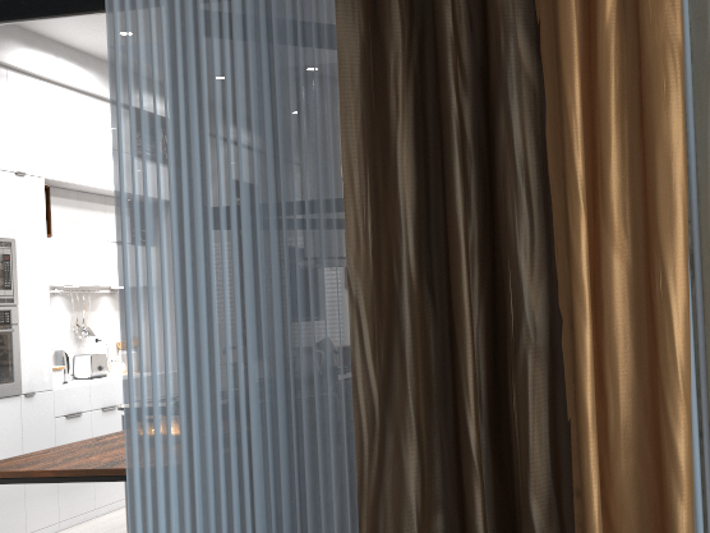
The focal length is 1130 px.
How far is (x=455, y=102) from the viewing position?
206cm

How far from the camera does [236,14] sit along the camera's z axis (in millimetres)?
2308

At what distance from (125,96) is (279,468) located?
825mm

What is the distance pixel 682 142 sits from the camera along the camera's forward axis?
199cm

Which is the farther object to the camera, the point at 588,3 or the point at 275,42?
the point at 275,42

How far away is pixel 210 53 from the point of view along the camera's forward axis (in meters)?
2.35

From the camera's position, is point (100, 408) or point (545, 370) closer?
point (545, 370)

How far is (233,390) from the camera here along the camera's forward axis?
7.53 ft

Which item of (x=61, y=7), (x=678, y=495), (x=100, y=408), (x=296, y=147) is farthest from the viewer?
(x=100, y=408)

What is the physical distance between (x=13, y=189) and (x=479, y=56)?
5980mm

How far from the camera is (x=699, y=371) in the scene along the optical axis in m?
2.04

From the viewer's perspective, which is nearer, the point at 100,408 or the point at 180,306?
the point at 180,306

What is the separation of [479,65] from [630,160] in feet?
1.11

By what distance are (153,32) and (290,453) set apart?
895 millimetres

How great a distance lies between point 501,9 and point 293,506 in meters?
1.05

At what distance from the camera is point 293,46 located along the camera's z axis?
2278 millimetres

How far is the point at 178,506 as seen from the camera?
2330mm

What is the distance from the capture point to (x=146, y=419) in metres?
2.34

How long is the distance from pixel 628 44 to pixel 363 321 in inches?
27.9

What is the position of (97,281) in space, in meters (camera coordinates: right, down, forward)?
(-1.97, 0.12, 8.97)

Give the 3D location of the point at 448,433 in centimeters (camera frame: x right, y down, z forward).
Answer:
(17, 31, 209)

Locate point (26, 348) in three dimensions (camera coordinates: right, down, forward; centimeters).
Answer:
(-212, 53, 763)

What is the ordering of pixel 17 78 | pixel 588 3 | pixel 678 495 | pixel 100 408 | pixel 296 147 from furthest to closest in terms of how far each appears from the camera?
1. pixel 100 408
2. pixel 17 78
3. pixel 296 147
4. pixel 588 3
5. pixel 678 495
